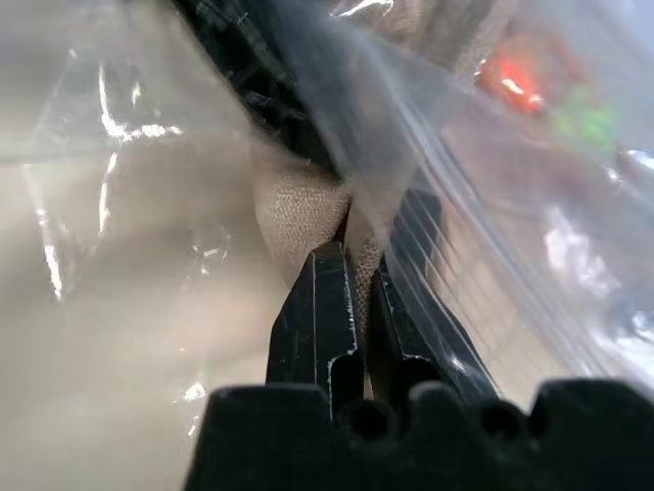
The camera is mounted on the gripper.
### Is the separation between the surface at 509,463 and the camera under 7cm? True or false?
true

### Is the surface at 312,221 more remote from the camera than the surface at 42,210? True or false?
false

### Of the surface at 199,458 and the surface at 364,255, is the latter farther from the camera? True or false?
true

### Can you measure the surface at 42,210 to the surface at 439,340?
15.6cm

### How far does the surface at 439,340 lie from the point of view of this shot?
6.5cm

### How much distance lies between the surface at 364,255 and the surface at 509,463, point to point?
4.4cm

